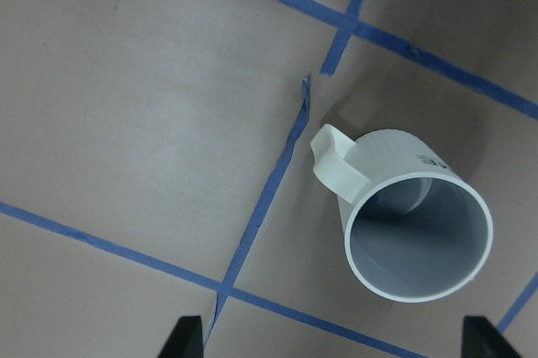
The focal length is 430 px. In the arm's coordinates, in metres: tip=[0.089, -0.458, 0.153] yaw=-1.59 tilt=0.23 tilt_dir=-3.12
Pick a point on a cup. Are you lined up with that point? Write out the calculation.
Cup: pixel (419, 227)
Where the gripper would land: (310, 171)
Gap right in the image ≈ 0.079 m
Gap up in the image ≈ -0.036 m
Image right, in the arm's axes = (cos(yaw), sin(yaw)) = (cos(-1.59), sin(-1.59)) = (-0.019, -1.000)
Image up, in the arm's axes = (-sin(yaw), cos(yaw)) = (1.000, -0.019)
Move = gap right × image right + gap up × image up = 0.079 × (-0.019, -1.000) + (-0.036) × (1.000, -0.019) = (-0.038, -0.078) m
Goal = tip + move = (0.089, -0.458) + (-0.038, -0.078) = (0.051, -0.536) m
Length of the move = √((-0.038)² + (-0.078)²) = 0.087 m
Lined up (within 0.02 m)? 0.087 ≥ 0.02, so no
